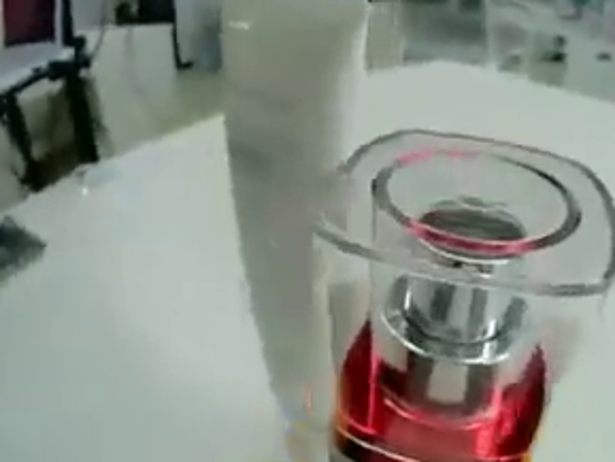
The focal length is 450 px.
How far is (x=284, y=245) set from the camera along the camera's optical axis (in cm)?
13.1

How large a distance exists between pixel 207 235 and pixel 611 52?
202.4 cm

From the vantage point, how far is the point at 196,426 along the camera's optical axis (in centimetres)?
21.2

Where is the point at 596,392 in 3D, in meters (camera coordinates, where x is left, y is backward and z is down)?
(-0.156, -0.199, 0.089)

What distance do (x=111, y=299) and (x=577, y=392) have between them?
0.307 m

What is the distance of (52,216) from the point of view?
417 mm

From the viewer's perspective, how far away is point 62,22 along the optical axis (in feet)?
1.618

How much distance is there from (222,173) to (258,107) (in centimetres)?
35.0

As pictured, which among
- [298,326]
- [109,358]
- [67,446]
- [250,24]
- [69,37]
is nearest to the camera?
[250,24]

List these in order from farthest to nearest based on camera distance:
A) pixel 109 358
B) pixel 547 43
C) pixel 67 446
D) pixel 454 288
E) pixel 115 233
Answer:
1. pixel 547 43
2. pixel 115 233
3. pixel 109 358
4. pixel 67 446
5. pixel 454 288

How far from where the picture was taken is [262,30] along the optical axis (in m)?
0.108

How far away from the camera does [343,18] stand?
0.090m

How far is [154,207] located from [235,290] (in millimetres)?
156

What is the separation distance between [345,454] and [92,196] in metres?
0.442

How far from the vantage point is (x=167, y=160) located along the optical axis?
19.56 inches

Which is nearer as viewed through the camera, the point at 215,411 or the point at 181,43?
the point at 215,411

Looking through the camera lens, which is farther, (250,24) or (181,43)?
(181,43)

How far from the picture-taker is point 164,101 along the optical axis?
1.878 m

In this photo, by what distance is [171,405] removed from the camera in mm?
224

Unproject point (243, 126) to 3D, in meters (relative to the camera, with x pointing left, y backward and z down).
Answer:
(0.019, -0.124, -0.029)

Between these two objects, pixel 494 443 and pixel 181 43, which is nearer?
pixel 494 443

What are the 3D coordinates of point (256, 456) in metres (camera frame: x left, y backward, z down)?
(0.029, -0.196, 0.105)

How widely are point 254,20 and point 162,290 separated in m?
0.233
